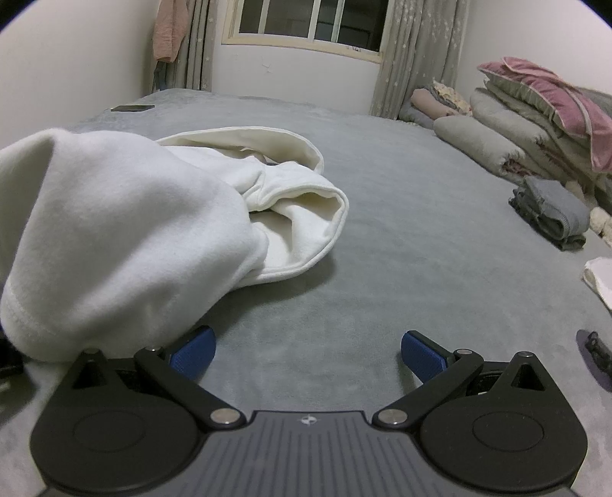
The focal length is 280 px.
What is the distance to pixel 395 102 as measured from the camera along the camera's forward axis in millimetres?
2024

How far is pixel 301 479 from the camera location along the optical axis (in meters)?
0.041

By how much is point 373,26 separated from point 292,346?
2.847 m

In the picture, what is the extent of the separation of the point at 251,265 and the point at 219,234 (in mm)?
24

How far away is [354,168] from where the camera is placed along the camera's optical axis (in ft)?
1.422

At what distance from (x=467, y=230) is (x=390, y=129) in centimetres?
76.7

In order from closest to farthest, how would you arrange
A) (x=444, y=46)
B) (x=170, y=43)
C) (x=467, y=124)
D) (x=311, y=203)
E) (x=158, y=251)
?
(x=158, y=251) → (x=311, y=203) → (x=467, y=124) → (x=170, y=43) → (x=444, y=46)

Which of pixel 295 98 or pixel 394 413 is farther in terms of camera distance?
pixel 295 98

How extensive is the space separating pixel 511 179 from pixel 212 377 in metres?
0.988

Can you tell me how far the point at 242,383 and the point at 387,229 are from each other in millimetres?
211

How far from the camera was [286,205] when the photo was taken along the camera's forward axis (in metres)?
0.182

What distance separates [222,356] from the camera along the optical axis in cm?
13.9

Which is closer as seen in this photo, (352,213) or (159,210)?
(159,210)

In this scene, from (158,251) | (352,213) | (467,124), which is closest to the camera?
(158,251)

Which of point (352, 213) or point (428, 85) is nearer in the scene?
point (352, 213)

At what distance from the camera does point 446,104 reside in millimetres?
1584

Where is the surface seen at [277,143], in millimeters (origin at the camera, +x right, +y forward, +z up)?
(-27, 242, 112)

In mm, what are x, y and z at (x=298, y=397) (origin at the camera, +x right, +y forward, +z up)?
(-4, 129, -63)

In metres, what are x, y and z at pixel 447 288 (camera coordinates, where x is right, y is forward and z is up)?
(0.117, 0.218, -0.018)

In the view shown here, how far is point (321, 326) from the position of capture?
16.7cm

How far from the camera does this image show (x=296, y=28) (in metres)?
1.833

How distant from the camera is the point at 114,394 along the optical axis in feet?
0.183

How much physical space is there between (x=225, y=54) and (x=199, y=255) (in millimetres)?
2527
